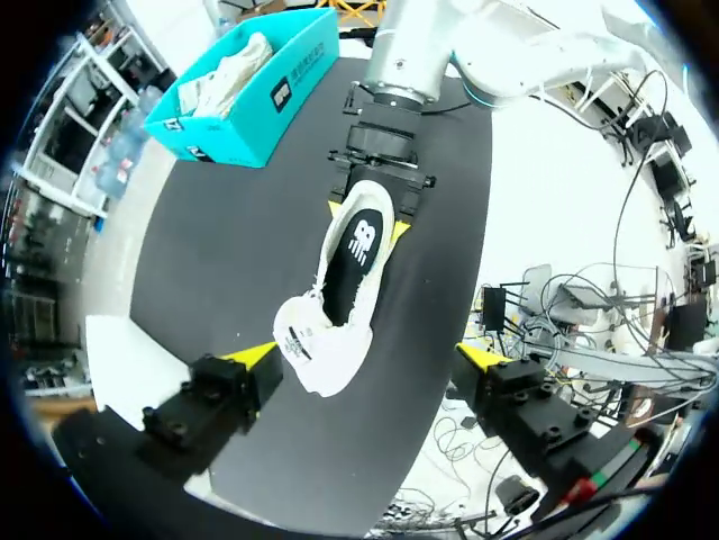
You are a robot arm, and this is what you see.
farther target (the point at 520,147, the point at 249,227) = the point at 520,147
greater camera distance (the point at 330,217, the point at 494,360) = the point at 330,217
deeper object, the point at 552,176 vs the point at 490,362 = the point at 552,176
the point at 494,360 / the point at 520,147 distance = 70 inches
camera range to the point at 429,333 = 13 inches
distance the point at 490,362 to the point at 552,176 = 73 inches
